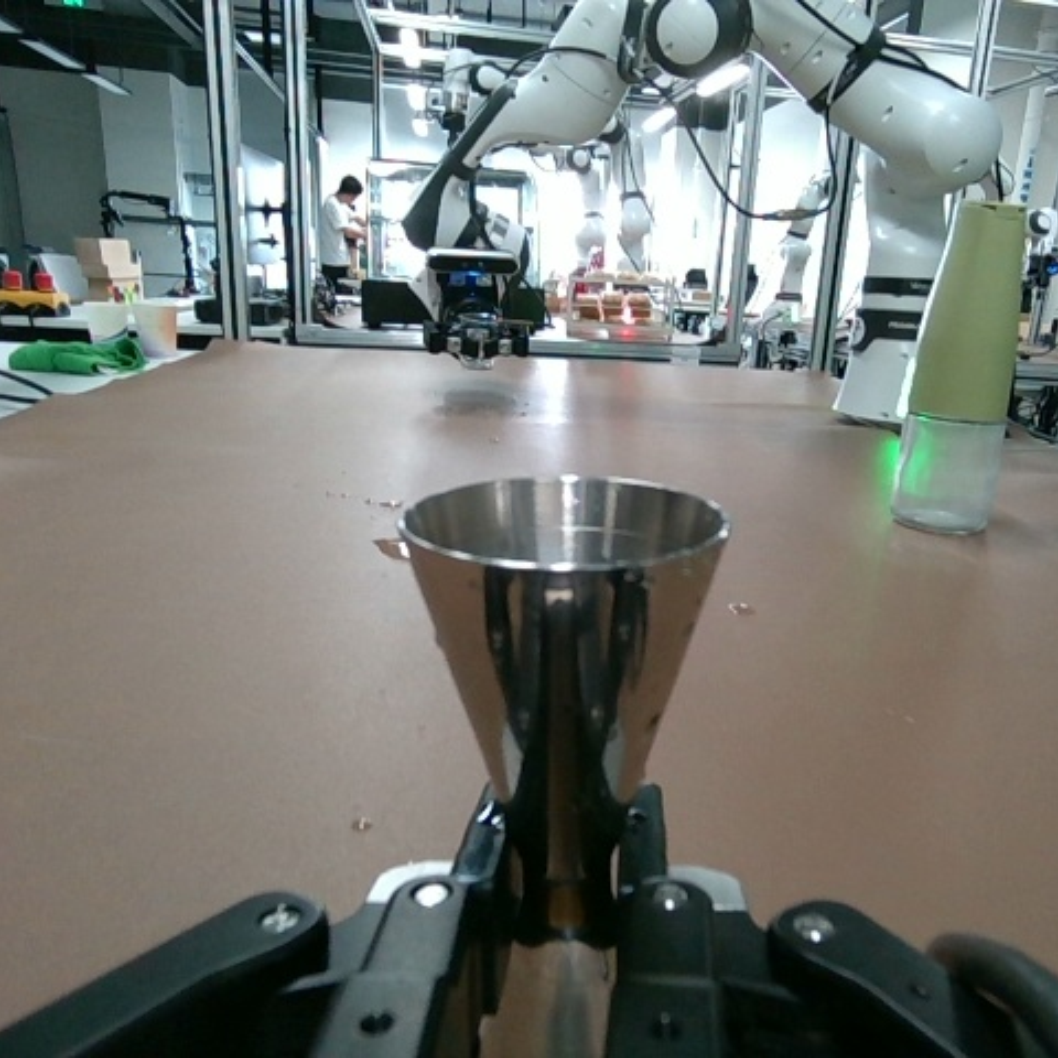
Going straight from the bottle at (962, 375) to the shiny metal cone-shaped measuring cup at (565, 585) covers fifty-seven centimetres.
Along the camera's viewing axis, the bottle is sixty centimetres out.
The physical width of the bottle comes out to seven centimetres.
Physically, the bottle is about twenty-three centimetres in length.
